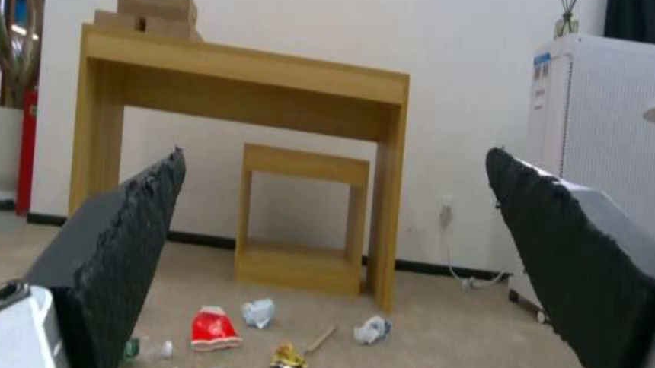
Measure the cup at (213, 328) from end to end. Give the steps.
Physical size ≈ 13.0 cm
Opposite edges: (190, 328), (233, 328)
Apparent size = 233 - 190 = 43 px
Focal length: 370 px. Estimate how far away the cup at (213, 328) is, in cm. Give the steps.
Depth = focal length · physical size / apparent size = 370 · 13.0 / 43 = 111.9 cm
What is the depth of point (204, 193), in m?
2.13
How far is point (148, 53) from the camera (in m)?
1.50
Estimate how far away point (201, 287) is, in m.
1.54
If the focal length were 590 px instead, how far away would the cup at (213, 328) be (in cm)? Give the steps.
Depth = focal length · physical size / apparent size = 590 · 13.0 / 43 = 178.4 cm
